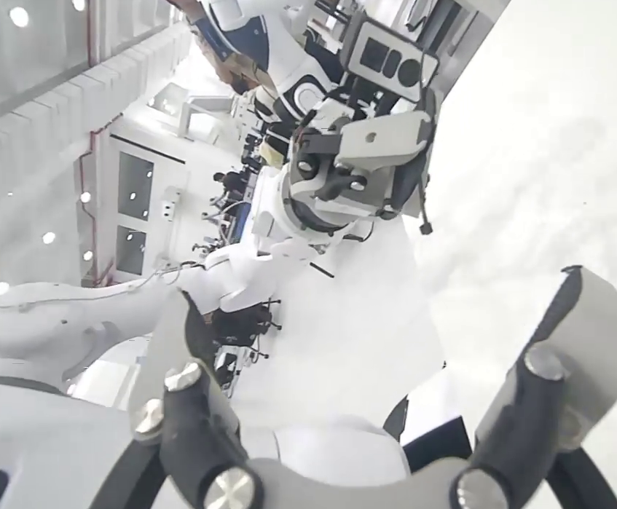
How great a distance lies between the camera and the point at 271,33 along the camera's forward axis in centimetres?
138.4

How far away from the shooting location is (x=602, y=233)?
21.0 cm

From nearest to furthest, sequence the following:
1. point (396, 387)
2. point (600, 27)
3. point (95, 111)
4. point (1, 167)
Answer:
1. point (600, 27)
2. point (396, 387)
3. point (1, 167)
4. point (95, 111)

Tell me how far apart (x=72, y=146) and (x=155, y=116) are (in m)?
1.250

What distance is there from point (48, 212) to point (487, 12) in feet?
20.361

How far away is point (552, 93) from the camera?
29.5cm

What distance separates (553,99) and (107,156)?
680.7cm

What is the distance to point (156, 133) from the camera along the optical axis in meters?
5.973

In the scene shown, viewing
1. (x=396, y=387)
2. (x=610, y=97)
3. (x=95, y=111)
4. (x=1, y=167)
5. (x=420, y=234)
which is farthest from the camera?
(x=95, y=111)

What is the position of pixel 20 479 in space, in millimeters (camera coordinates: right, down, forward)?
(-249, 200, 327)

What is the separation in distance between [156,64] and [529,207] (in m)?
7.310

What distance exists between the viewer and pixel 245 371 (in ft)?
17.973

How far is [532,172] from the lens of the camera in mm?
290

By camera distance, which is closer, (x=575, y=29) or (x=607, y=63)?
(x=607, y=63)

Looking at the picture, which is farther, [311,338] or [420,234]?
[311,338]

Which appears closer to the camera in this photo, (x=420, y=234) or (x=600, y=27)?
(x=600, y=27)

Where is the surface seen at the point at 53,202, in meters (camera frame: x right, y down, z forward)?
(-3.626, -0.739, 5.622)

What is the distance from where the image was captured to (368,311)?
80.97 inches

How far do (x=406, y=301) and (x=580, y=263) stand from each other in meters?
1.502

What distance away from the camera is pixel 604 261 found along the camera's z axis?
20.2 cm

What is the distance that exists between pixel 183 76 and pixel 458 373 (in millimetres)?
7331

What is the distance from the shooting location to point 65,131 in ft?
16.905

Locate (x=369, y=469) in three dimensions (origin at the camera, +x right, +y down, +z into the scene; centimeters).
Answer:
(8.9, 29.5, 42.2)
